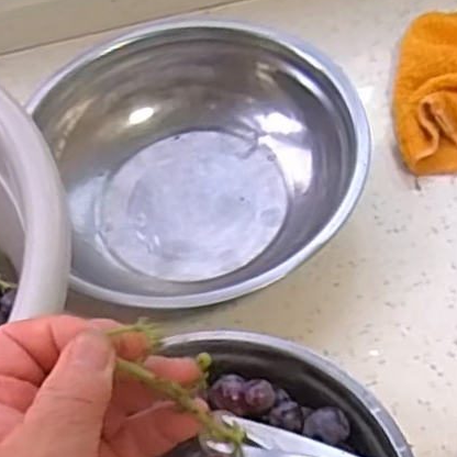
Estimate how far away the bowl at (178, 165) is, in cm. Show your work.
Opposite edges: (27, 111), (366, 111)
Actual size ≈ 23.8 cm
Size in pixels = 366 - 27 = 339 px
Focal length ≈ 740 px
Distance from the camera = focal length · actual size / size in pixels = 740 · 23.8 / 339 = 52.0 cm
